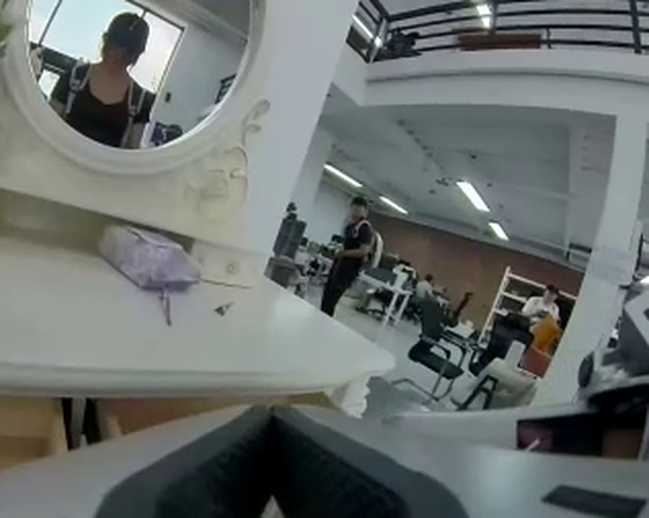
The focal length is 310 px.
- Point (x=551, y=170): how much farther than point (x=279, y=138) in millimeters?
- about 2486 mm
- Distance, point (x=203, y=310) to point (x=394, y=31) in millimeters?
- about 4118 mm
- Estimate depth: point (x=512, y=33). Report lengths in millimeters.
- about 2344 mm
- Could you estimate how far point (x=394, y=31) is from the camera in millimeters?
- about 3231 mm
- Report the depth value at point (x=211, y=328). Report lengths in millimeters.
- about 370 mm
